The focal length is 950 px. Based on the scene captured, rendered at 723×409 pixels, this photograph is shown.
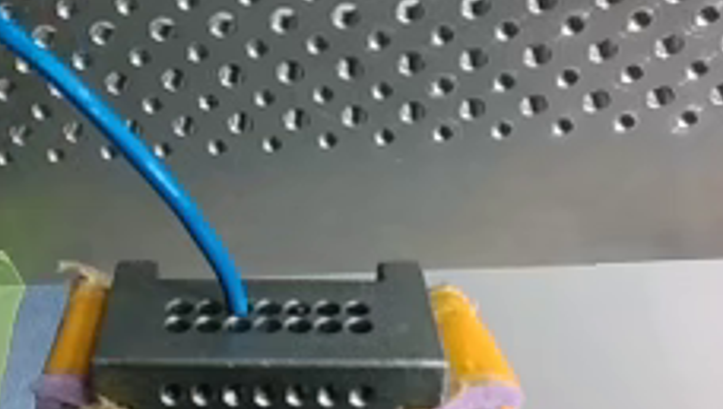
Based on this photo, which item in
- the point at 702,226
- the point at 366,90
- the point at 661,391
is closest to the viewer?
the point at 366,90

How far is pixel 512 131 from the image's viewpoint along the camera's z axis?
336 mm

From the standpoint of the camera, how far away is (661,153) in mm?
343

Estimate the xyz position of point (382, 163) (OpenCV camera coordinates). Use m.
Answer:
(0.007, -0.015, 0.345)

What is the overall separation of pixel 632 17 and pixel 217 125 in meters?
0.14

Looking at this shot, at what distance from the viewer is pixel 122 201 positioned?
1.168ft

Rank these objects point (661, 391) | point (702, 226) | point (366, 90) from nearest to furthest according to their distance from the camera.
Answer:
point (366, 90) → point (702, 226) → point (661, 391)

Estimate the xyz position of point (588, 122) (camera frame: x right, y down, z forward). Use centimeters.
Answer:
(7.6, -2.8, 33.4)

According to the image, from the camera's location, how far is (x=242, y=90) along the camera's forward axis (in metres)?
0.32

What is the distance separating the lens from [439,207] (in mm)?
359

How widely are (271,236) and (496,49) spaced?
0.376ft

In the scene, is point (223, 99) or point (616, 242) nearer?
point (223, 99)

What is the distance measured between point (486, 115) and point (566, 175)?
0.04 m

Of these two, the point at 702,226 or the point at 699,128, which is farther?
the point at 702,226

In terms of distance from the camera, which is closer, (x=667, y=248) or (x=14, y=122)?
(x=14, y=122)

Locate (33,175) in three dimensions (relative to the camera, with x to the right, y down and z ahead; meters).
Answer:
(-0.123, -0.011, 0.348)

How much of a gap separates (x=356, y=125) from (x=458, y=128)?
1.37 inches

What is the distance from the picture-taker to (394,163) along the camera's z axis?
345 mm

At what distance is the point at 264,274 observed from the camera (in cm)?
38.4

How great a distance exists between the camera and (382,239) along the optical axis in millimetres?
370

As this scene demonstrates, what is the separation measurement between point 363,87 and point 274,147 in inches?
1.64

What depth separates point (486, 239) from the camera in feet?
1.22

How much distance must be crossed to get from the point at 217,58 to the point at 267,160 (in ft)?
0.15
